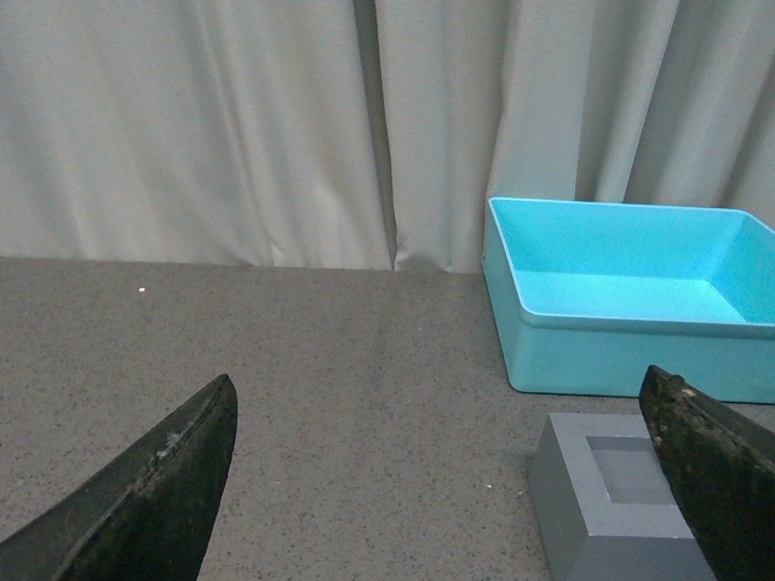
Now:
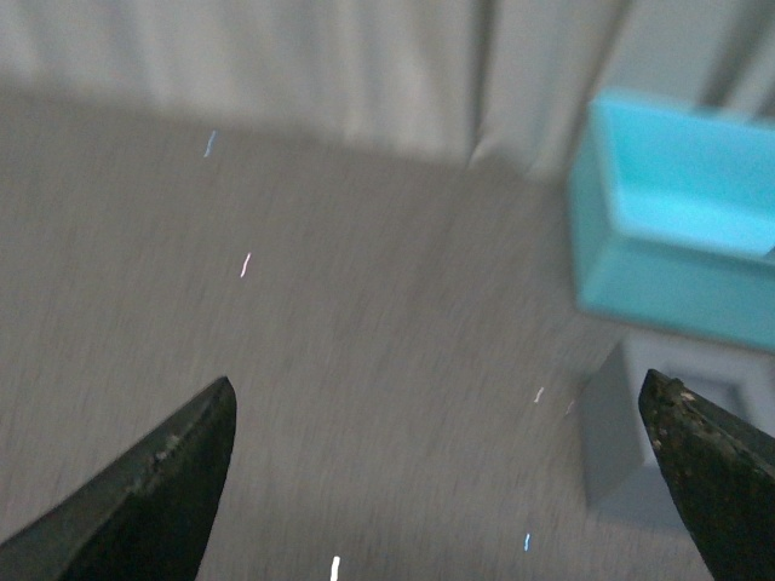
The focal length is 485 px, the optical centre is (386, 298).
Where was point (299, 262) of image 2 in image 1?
[240, 388]
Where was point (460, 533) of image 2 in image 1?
out of view
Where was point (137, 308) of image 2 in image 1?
[72, 463]
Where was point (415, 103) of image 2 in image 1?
[335, 224]
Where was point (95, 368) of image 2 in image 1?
hidden
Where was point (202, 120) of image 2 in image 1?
[133, 263]
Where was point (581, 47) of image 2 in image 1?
[471, 163]
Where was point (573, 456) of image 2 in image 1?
[532, 540]
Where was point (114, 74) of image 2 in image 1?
[40, 231]
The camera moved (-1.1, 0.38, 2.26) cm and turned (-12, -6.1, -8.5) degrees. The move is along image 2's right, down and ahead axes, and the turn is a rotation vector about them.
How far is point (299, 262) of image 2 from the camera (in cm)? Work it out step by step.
Match in image 1: (240, 388)
Lens distortion: small
Corrected for the turn = (240, 388) rotated by (12, 6.1, 8.5) degrees = (292, 267)
Shift in x = 292 - 299 = -7 px, too small to triangulate
Estimated depth ≈ 45.8 cm
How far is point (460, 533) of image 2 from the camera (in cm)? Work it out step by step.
Match in image 1: out of view, so can't triangulate
Estimated depth ≈ 30.5 cm
